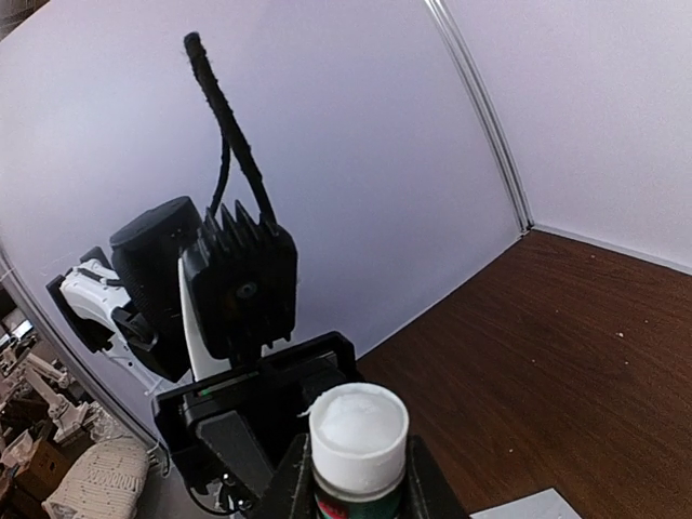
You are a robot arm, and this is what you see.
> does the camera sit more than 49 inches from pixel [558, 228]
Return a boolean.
False
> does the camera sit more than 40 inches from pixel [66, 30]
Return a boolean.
False
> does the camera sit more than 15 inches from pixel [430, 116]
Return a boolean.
True
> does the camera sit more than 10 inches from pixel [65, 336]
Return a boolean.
True
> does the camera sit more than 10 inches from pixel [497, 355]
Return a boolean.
True
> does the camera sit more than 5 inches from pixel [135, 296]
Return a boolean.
True
